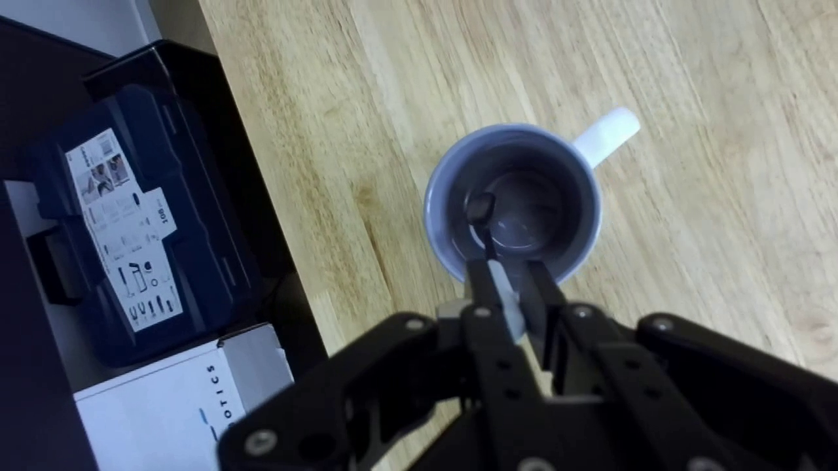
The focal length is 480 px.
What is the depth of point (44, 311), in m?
0.668
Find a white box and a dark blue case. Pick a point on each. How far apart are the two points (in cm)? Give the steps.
White box: pixel (158, 413), depth ~ 61.8 cm
Dark blue case: pixel (152, 122), depth ~ 68.1 cm
Gap in the image plane ~ 39.2 cm
Depth gap = 68.1 - 61.8 = 6.3 cm
Straight-line distance = sqrt(gap in the image plane**2 + depth gap**2) = sqrt(39.2**2 + 6.3**2) = 39.7 cm
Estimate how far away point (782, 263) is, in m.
0.315
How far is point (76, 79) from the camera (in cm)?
93.4
